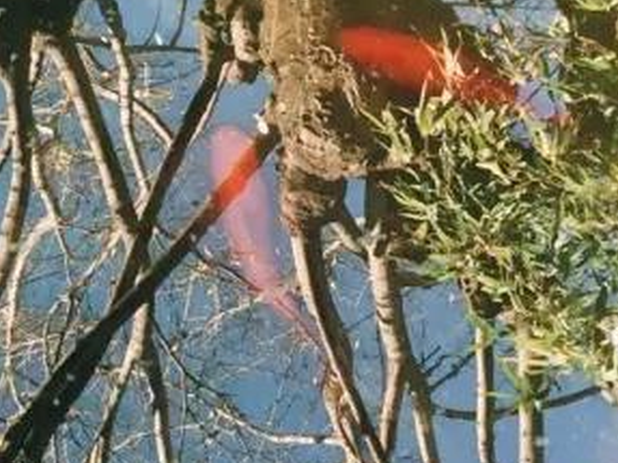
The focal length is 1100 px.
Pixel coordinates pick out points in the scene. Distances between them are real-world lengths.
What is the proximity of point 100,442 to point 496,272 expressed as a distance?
1570mm

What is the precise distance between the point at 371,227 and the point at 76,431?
5.96 ft

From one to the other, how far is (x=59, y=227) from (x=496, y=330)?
7.35 feet

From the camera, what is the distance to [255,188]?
3870mm

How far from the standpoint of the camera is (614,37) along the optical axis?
8.12 feet

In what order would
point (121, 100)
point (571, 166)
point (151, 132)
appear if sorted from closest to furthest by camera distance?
point (571, 166), point (121, 100), point (151, 132)

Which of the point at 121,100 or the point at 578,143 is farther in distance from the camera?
the point at 121,100

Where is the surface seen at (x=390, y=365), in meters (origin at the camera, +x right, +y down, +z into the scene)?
(0.24, 0.40, 3.36)

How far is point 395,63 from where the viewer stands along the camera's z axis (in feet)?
8.58

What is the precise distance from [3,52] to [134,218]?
24.6 inches

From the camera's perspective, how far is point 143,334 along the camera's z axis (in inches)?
137

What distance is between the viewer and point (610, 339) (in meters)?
2.20

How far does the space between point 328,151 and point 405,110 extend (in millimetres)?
200

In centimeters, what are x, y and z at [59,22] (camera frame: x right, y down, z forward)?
(-72, -61, 314)

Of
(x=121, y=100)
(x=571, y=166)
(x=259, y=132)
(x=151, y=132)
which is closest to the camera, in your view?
(x=571, y=166)

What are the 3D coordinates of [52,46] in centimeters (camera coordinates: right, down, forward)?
(-77, -56, 328)

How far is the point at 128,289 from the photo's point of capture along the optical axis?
2.91 m

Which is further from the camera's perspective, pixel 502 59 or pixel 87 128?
pixel 87 128

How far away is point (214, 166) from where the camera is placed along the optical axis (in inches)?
163

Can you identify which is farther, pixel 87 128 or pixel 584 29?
pixel 87 128

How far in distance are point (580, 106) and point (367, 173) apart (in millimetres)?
516

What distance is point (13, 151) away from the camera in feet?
10.4

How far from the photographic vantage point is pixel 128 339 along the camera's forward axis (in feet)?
12.7
